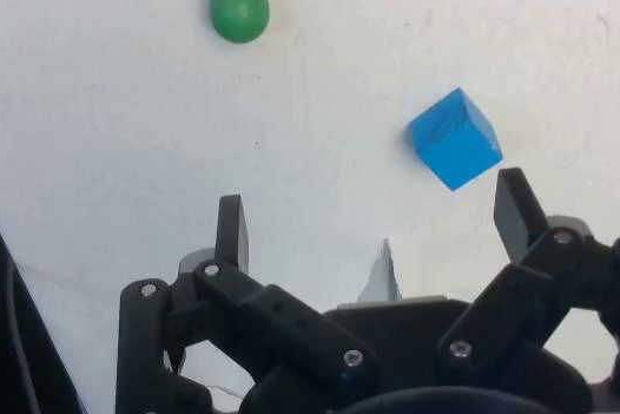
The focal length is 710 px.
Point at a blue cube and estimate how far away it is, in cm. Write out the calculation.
Pixel: (454, 139)
Edges: (431, 108), (479, 173)
Span in pixels = √((479 − 431)² + (173 − 108)²) = 81 px
Real span ≈ 6.5 cm
Distance from the camera = focal length × real span ÷ span in pixels = 710 × 6.5 ÷ 81 = 57.0 cm
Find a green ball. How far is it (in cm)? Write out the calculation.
Pixel: (239, 19)
Edges: (211, 20), (268, 20)
Span in pixels = 268 − 211 = 57 px
Real span ≈ 4.0 cm
Distance from the camera = focal length × real span ÷ span in pixels = 710 × 4.0 ÷ 57 = 49.8 cm
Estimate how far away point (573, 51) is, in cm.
55.2
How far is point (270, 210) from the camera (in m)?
0.669
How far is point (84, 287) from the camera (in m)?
0.749
